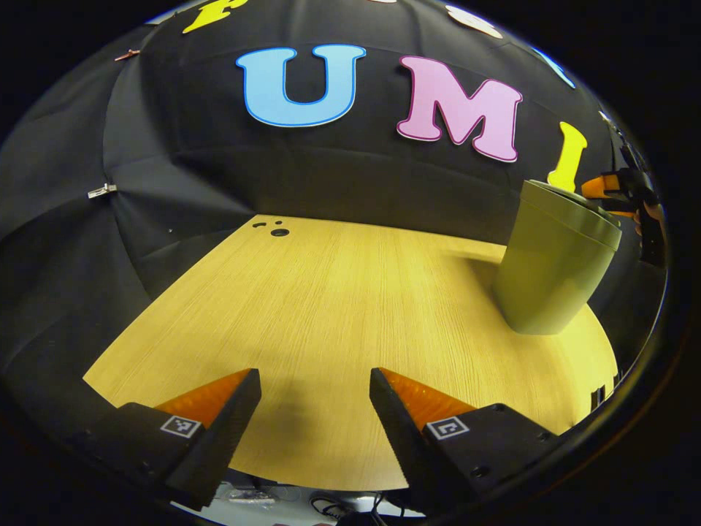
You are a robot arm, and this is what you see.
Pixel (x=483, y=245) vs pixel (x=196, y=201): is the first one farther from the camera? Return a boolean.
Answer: True
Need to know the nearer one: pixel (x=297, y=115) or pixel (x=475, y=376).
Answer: pixel (x=475, y=376)
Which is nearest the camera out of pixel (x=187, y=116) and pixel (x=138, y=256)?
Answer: pixel (x=187, y=116)
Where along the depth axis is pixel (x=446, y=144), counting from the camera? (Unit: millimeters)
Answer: 503
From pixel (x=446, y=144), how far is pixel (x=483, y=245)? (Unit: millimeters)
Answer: 392
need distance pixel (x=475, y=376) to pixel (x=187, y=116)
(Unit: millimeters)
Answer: 940
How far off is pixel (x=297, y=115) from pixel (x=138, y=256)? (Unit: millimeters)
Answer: 658
